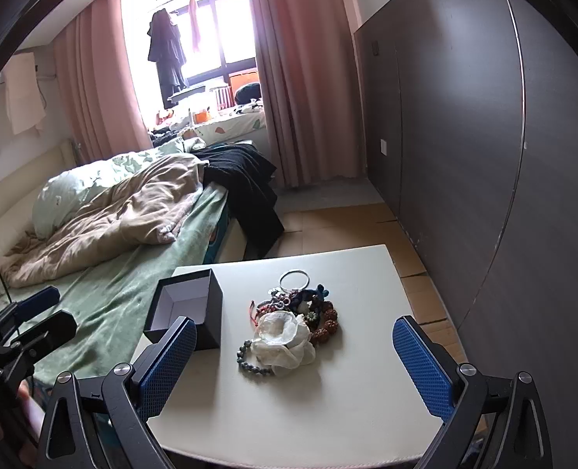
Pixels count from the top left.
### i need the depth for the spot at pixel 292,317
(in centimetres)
approx. 29.3 cm

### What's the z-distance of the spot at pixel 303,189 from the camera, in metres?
approx. 1.830 m

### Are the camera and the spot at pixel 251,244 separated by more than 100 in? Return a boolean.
false

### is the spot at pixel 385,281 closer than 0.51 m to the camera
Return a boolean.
true

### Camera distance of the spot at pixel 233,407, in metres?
approx. 0.228 m

